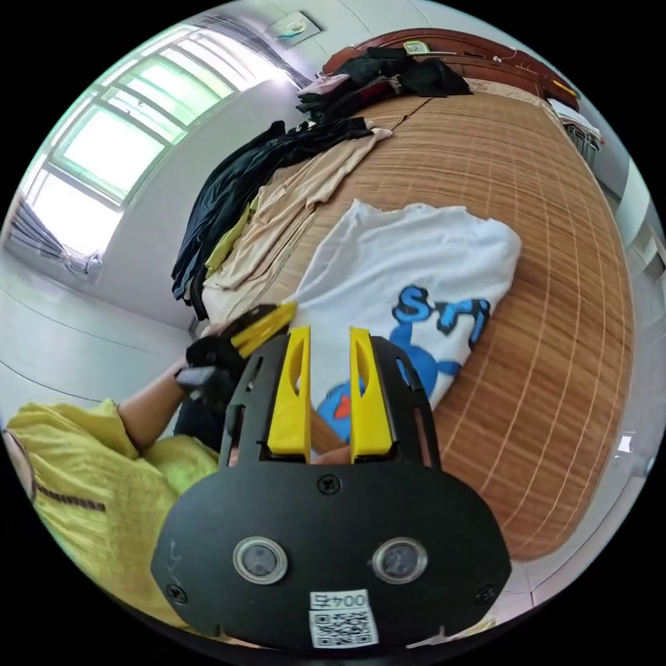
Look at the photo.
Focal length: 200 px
Input: What's the distance from my viewpoint to pixel (325, 384)? I need it in centimeters.
Output: 39.3 cm
Input: How far is pixel (282, 177) beyond pixel (477, 272) as seen from the camera? I need it in centimeters.
Output: 38.8 cm
Input: For this image, determine the depth of pixel (383, 279). I need it in centimeters.
Output: 43.0 cm
Input: How far away does pixel (498, 268) sit from the point where this was shot? I need it in centimeters.
Output: 30.9 cm
Input: Which is at a greater distance from the camera, pixel (311, 276) or pixel (184, 201)?
Output: Pixel (184, 201)
